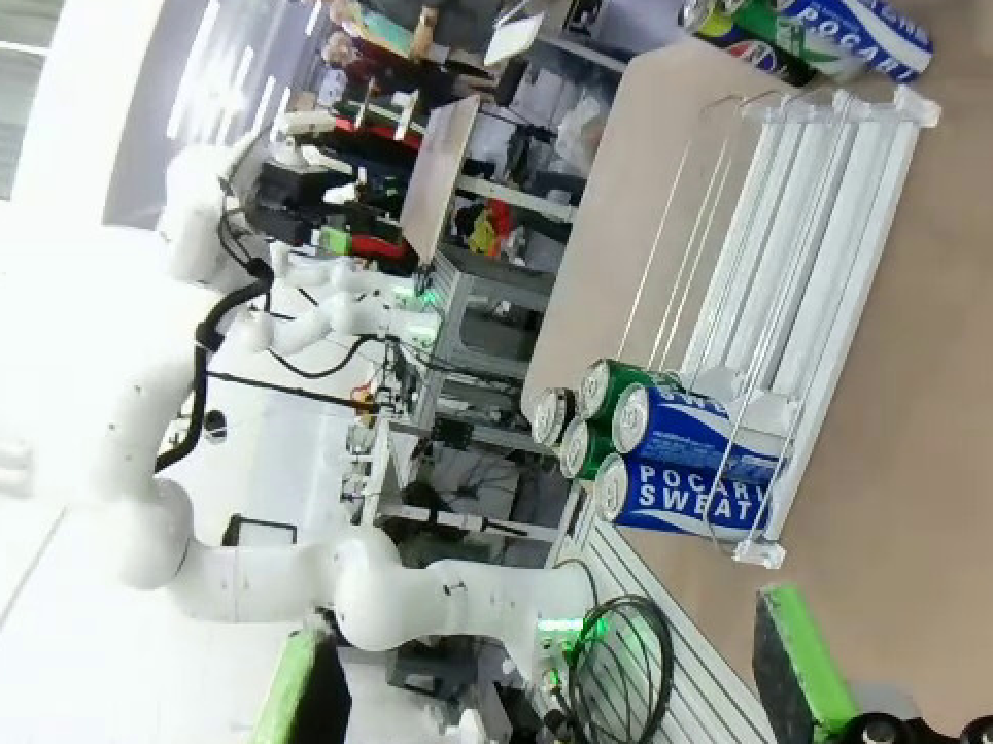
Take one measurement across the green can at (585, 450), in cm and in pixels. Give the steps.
True span ≈ 4.7 cm
Edge pixels: (572, 477), (598, 425)
Span in pixels = sqrt((598 - 572)^2 + (477 - 425)^2) = 58 px
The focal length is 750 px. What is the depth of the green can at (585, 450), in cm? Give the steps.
Depth = focal length * true span / span in pixels = 750 * 4.7 / 58 = 60.8 cm
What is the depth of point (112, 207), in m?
3.797
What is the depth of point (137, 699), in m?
2.572
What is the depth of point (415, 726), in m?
3.606
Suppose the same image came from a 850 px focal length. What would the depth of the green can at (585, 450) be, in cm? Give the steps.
Depth = focal length * true span / span in pixels = 850 * 4.7 / 58 = 68.9 cm
